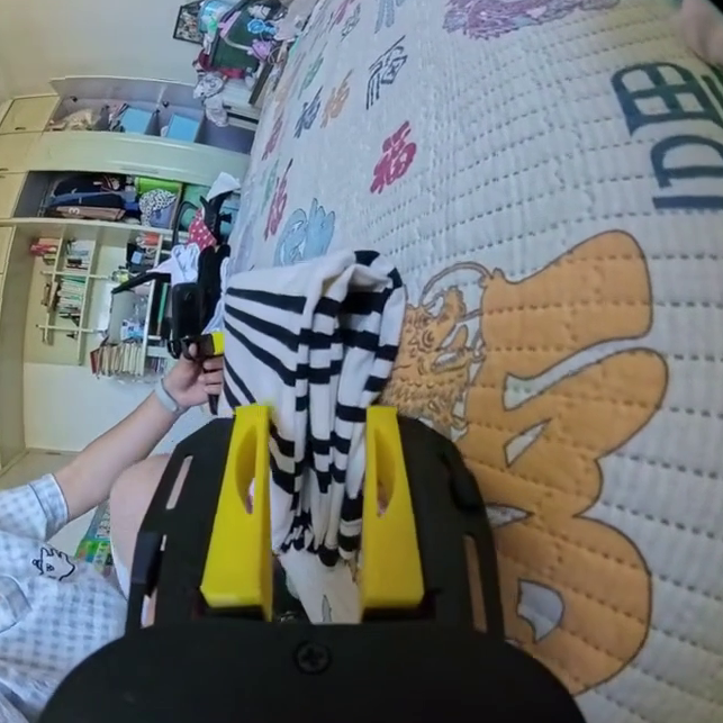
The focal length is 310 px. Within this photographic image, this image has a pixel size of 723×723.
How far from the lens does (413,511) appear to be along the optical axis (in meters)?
0.074

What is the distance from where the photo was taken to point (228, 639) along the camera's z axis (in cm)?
3.6

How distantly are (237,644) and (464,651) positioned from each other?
0.040m

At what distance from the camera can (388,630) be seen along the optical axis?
42 millimetres

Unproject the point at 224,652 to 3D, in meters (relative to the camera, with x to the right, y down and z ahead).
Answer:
(-0.022, 0.048, 0.034)

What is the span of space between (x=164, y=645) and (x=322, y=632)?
29mm

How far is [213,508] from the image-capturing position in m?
0.068

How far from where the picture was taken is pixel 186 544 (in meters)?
0.058

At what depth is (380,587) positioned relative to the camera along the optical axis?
0.055 metres

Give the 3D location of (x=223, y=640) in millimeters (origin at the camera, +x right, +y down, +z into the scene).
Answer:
(-22, 47, 36)

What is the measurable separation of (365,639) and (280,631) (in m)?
0.015

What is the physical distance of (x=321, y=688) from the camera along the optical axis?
0.104ft

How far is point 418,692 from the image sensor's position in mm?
32

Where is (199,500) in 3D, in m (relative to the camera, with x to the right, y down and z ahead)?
(-0.042, 0.035, 0.069)

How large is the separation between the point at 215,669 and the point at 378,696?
27mm

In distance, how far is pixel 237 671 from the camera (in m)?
0.032
